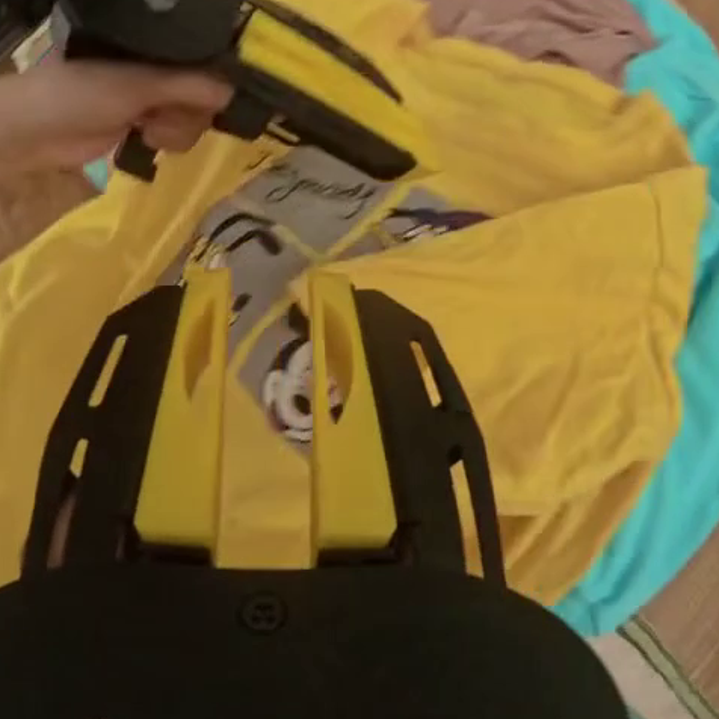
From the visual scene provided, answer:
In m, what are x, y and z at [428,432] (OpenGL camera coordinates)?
(0.013, -0.014, -0.082)

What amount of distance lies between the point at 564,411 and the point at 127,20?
0.245 meters

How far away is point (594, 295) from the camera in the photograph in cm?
21.2

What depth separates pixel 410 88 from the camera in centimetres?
26.6

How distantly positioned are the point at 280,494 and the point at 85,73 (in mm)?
207

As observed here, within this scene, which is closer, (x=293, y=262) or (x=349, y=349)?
(x=349, y=349)

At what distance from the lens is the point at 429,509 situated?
71 mm

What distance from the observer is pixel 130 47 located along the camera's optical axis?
0.090 meters

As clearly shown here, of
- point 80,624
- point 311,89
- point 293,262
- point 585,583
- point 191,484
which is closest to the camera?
point 80,624

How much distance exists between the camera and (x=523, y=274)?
22.0 centimetres

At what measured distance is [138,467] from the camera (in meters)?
0.065

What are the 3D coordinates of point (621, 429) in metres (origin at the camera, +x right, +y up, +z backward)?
(0.135, -0.040, -0.201)

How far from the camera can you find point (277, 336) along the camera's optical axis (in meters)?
0.227

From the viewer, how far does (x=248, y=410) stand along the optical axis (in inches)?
8.91

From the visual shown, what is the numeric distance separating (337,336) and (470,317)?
13.5 centimetres

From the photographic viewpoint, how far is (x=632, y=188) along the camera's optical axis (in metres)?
0.211

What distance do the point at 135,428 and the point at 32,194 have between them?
1.525 meters

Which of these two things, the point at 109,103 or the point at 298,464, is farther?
the point at 298,464

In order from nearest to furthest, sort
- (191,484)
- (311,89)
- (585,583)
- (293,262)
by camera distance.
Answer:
(191,484) → (311,89) → (585,583) → (293,262)

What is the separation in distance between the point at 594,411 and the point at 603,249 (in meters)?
0.085

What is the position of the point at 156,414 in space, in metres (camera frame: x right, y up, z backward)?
(-0.037, -0.011, -0.073)

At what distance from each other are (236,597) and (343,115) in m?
0.145
